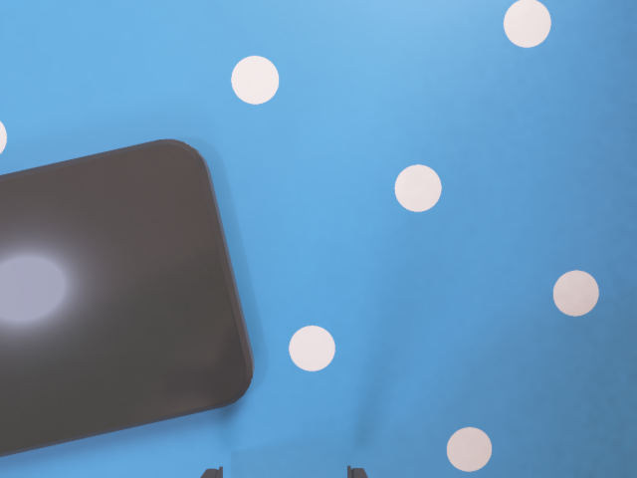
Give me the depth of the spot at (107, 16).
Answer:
Approx. 15.1 centimeters.
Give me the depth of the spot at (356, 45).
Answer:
Approx. 15.2 centimeters.
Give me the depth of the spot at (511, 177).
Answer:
Approx. 15.5 centimeters.
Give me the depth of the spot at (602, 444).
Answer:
Approx. 16.0 centimeters.
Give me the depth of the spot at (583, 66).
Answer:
Approx. 15.3 centimeters.
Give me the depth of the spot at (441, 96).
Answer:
Approx. 15.3 centimeters.
